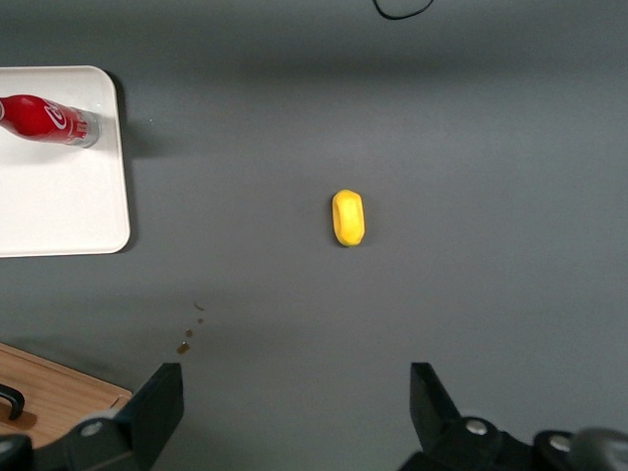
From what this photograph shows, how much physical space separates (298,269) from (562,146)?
0.451m

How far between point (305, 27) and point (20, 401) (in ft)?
2.038

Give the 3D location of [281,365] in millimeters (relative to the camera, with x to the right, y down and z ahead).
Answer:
(-52, 209, 623)

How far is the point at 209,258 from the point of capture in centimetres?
59.4

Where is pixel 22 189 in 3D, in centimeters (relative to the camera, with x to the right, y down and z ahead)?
(-42.8, -6.8, 56.7)

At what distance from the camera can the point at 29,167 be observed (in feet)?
1.846

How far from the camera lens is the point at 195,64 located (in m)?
0.552

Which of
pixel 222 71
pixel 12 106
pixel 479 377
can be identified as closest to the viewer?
pixel 12 106

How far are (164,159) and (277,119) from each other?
177mm

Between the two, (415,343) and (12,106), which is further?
(415,343)

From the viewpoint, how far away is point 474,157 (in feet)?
1.933

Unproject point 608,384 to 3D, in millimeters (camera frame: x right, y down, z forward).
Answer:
(507, 256, 656)

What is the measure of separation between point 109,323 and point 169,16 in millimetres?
465

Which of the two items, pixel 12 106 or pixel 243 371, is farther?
pixel 243 371

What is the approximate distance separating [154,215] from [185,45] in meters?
0.249

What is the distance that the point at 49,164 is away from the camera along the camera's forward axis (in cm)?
56.3

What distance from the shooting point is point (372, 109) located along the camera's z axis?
572 millimetres

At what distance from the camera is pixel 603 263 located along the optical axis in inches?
24.55

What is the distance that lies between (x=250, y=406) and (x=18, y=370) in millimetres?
345

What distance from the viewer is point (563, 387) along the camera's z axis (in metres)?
0.653

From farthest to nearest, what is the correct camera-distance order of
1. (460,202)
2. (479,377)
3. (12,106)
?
(479,377) → (460,202) → (12,106)

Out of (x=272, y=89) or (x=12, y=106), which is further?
(x=272, y=89)

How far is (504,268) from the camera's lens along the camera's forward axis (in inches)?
24.28
